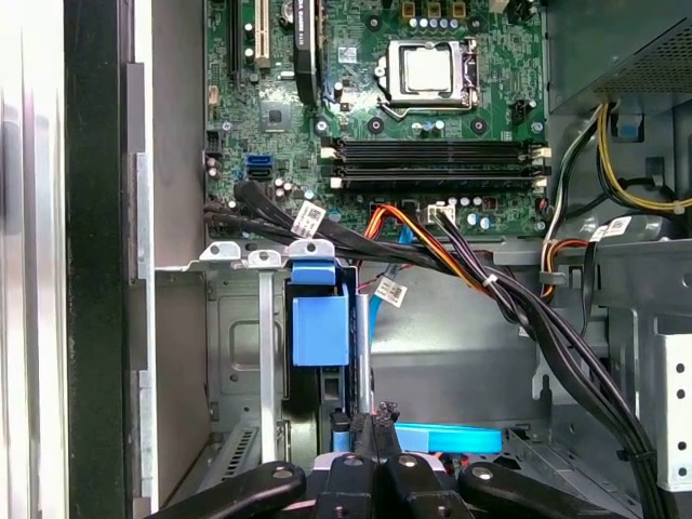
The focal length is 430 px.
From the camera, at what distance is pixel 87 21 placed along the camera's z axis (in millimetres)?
141

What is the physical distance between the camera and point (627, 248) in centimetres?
22.3

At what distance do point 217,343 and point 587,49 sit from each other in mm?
321

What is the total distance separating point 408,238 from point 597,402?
13.4cm

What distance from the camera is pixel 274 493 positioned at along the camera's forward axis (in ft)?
0.318

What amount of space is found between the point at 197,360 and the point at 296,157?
15.4 cm

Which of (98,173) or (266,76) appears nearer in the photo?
(98,173)

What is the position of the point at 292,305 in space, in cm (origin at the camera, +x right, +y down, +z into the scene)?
(-2.0, 1.6, 16.2)

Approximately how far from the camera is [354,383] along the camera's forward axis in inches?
6.91

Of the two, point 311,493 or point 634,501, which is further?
point 634,501

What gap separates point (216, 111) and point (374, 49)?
12.2 centimetres

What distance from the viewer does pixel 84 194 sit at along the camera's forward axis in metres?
0.140

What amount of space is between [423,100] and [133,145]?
217 mm

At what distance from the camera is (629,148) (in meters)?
0.326

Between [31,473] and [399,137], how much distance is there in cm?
36.2

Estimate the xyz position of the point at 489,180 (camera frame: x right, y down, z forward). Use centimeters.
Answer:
(9.6, -5.6, 28.5)

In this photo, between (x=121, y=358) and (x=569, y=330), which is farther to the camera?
(x=569, y=330)

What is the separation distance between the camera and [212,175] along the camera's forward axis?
29.3cm

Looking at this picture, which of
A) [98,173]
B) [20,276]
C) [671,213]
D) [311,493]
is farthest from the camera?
[20,276]

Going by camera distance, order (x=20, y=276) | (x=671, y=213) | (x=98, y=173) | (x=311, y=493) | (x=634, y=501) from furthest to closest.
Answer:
(x=20, y=276) → (x=671, y=213) → (x=634, y=501) → (x=98, y=173) → (x=311, y=493)

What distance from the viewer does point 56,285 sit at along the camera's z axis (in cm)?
31.1

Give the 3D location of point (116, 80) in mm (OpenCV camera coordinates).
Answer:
(-77, -61, 141)

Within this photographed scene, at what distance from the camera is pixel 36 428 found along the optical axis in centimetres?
31.0
